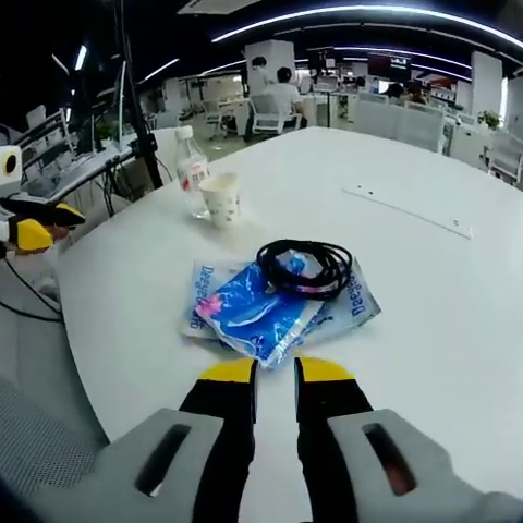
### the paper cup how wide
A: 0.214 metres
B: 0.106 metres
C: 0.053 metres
C

